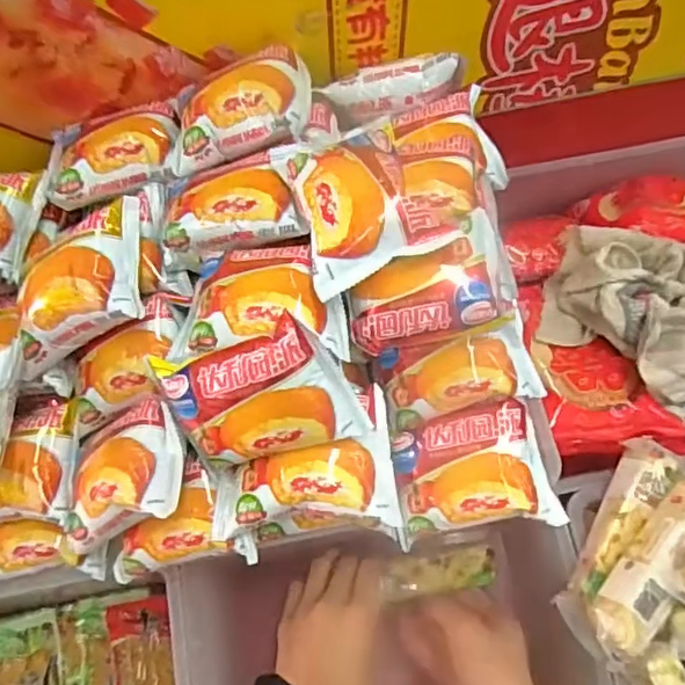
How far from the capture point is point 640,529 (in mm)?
466

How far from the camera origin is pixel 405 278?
0.356m

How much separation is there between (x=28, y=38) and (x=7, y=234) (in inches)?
4.56

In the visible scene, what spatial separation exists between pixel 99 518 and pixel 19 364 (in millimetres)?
99

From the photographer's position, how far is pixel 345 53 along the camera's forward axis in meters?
0.441

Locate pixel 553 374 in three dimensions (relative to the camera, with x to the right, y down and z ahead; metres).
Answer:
(0.169, 0.026, 0.519)

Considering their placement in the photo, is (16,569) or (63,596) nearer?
(16,569)

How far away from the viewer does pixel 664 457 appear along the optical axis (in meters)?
0.489

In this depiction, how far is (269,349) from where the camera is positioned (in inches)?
12.52

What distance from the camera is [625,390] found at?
1.692 feet

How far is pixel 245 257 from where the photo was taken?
1.197 ft

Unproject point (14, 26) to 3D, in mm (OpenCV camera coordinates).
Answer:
(-186, -180, 361)

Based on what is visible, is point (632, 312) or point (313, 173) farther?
point (632, 312)

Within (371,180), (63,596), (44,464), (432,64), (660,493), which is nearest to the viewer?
(371,180)

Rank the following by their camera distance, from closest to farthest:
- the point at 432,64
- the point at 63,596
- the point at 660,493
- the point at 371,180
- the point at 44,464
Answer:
1. the point at 371,180
2. the point at 44,464
3. the point at 432,64
4. the point at 660,493
5. the point at 63,596

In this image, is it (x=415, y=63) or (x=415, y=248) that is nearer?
(x=415, y=248)

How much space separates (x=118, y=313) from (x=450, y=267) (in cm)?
18.0

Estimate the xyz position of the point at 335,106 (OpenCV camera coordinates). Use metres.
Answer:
(-0.005, -0.161, 0.437)

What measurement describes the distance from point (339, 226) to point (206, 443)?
13.5 centimetres

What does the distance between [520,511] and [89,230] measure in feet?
0.968

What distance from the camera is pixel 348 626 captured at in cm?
47.9

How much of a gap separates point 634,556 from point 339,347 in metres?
0.265

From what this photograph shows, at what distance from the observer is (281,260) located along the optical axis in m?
0.365
